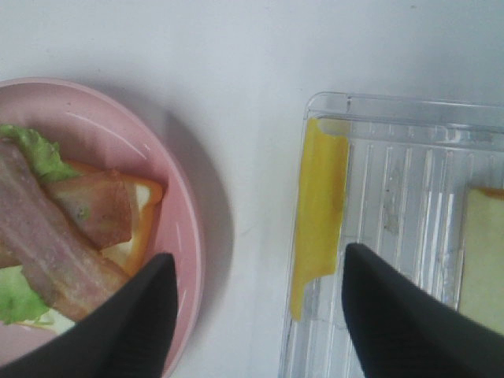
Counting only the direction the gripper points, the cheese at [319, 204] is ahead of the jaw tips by 9 centimetres.
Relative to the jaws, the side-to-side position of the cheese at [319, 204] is 4 centimetres right.
